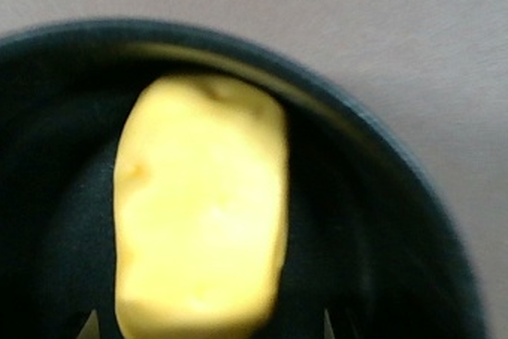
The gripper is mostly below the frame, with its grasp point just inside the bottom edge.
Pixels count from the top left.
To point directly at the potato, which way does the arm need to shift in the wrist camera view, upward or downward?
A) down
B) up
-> B)
